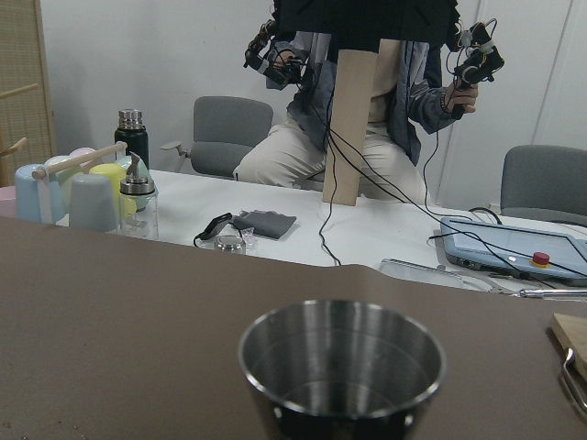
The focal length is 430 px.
the spot at pixel [342, 197] distance to camera:
1167 mm.
the spot at pixel [512, 203] distance to camera:
1712 mm.
the spot at pixel [410, 216] distance to camera:
1129 mm.
the spot at pixel [91, 424] distance to camera:
314 mm.
the spot at pixel [427, 57] distance to camera:
1470 mm.
the spot at pixel [583, 103] distance to camera:
2176 mm.
the spot at pixel [135, 359] camera range:
383 mm.
